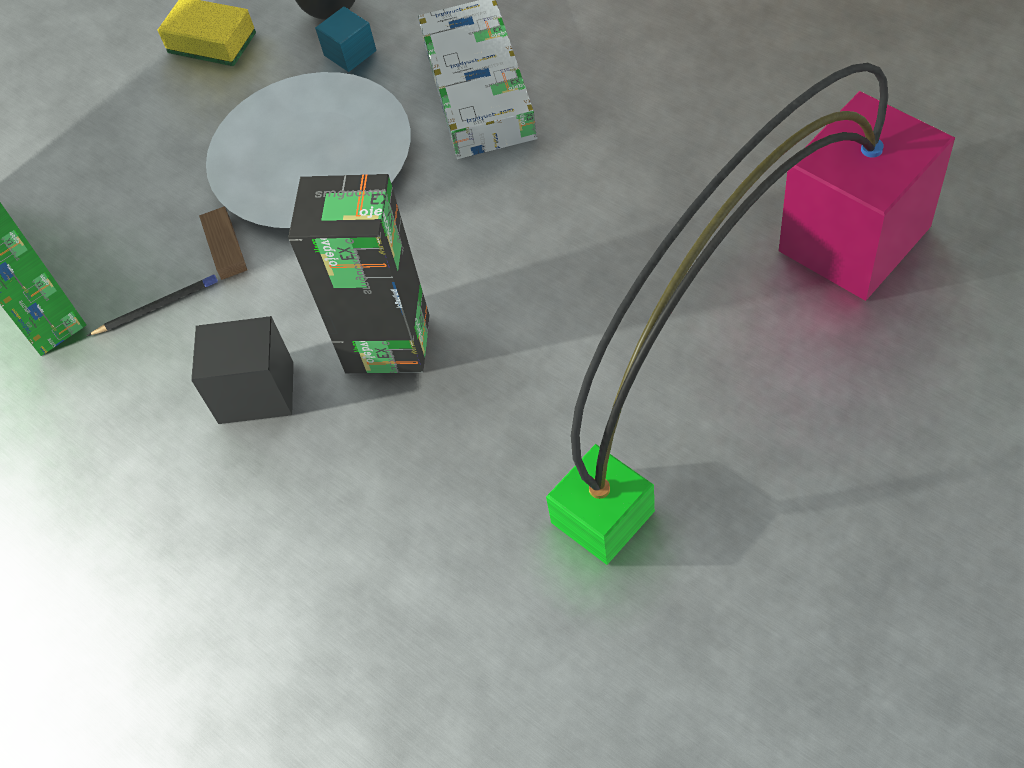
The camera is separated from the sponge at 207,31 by 1.36 m.
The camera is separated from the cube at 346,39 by 1.32 m.
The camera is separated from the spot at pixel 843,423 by 1.06 m.
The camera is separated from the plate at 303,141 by 1.30 m.
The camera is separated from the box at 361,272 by 1.01 m.
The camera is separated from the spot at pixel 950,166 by 1.19 m.
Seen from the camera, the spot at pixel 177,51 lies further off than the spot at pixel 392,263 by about 0.38 m.
